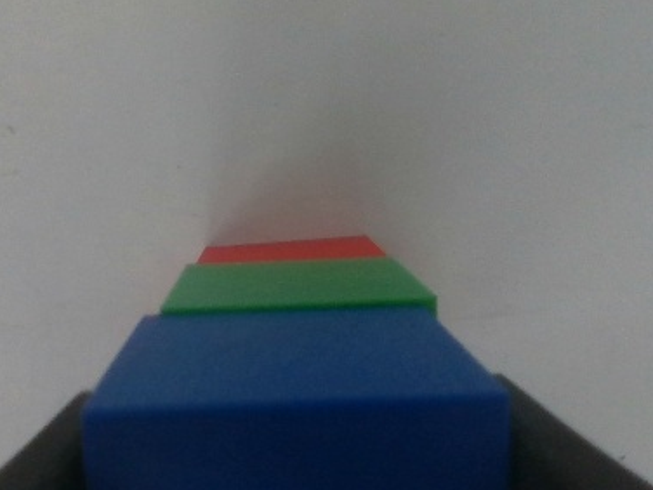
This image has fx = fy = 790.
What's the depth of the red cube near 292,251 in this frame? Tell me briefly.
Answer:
Around 22.2 centimetres.
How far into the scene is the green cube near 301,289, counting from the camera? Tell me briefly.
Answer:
About 17.2 centimetres from the camera.
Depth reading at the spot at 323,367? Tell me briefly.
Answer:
Around 11.6 centimetres.
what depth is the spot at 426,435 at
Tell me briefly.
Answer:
About 10.2 centimetres from the camera.
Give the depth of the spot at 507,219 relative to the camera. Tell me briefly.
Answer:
Maybe 24.6 centimetres.
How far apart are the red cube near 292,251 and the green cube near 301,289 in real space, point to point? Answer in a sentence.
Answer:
I get 5.1 centimetres.
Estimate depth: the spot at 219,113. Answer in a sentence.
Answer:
The spot at 219,113 sits about 23.3 centimetres away.
